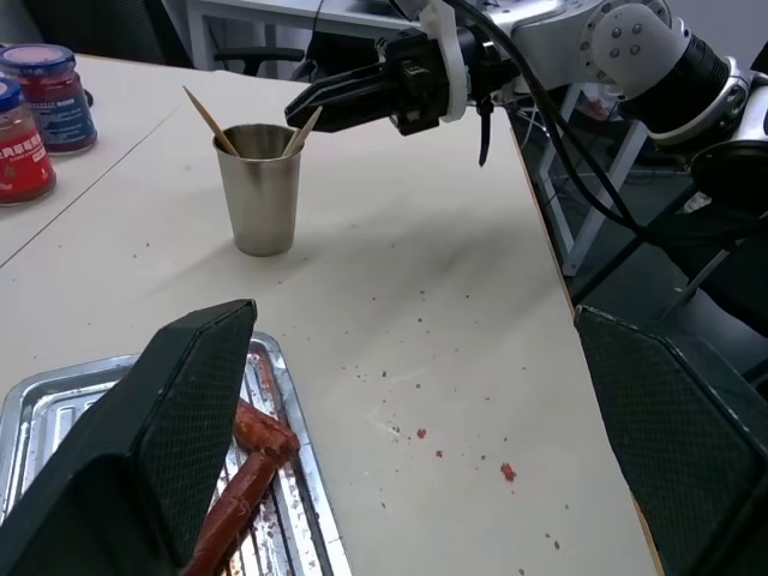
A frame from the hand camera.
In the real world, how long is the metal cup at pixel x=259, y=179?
about 9.8 centimetres

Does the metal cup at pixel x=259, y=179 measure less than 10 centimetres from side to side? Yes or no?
yes

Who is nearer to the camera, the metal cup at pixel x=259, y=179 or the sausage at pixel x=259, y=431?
the sausage

